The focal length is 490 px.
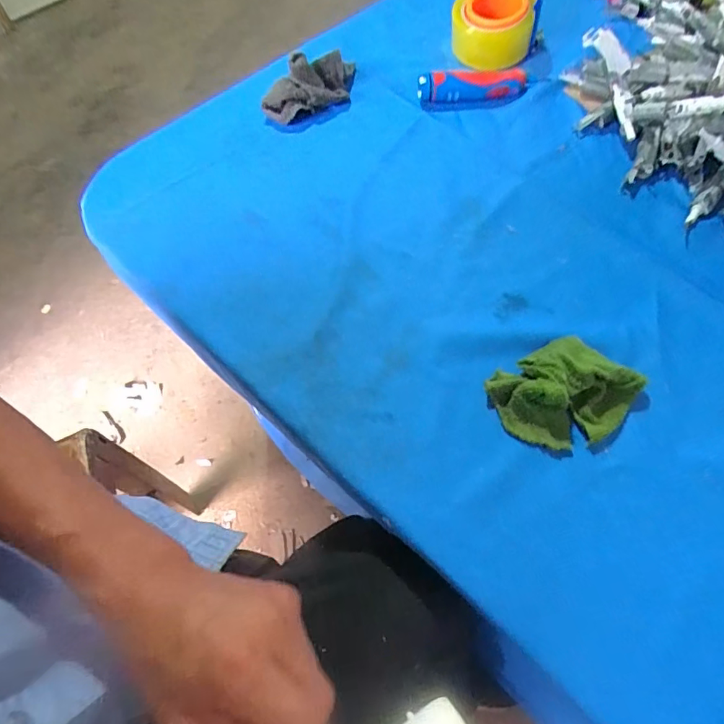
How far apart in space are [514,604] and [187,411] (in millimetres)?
932

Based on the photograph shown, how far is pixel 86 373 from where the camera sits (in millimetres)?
1218

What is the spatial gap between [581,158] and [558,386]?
0.31 metres

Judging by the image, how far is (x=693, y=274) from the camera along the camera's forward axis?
46.1 centimetres

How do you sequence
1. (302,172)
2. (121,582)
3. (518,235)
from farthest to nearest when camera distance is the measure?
(302,172) > (518,235) > (121,582)

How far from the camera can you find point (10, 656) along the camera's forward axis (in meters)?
0.28

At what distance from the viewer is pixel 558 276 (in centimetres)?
46.8

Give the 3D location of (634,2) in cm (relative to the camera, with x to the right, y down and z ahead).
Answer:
(36.2, -47.7, 64.7)

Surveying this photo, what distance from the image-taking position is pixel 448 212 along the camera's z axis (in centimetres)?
51.3

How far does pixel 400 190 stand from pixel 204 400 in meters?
0.77

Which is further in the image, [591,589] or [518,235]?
[518,235]

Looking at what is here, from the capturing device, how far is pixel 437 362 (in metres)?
0.42

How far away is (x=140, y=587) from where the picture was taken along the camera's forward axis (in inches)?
10.80

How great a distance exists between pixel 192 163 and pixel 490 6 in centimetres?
42.7

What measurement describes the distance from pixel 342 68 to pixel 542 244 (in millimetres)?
334

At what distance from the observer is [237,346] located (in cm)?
43.8

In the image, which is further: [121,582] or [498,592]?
[498,592]

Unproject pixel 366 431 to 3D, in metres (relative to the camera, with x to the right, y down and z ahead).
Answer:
(0.003, 0.056, 0.398)

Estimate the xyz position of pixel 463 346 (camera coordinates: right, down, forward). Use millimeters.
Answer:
(90, -14, 433)

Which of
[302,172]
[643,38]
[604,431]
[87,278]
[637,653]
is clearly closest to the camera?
[637,653]

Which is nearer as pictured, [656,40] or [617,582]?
[617,582]

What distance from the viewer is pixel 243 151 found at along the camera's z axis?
1.841ft

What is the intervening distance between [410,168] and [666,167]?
0.27m
